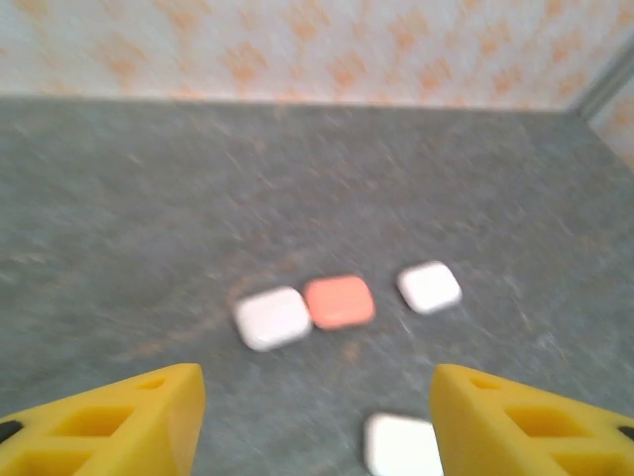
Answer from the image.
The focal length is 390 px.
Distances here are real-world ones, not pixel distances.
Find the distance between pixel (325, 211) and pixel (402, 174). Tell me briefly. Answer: My estimate is 129 mm.
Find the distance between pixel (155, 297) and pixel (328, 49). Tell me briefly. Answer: My estimate is 379 mm.
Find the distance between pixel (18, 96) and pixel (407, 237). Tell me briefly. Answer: My estimate is 456 mm.
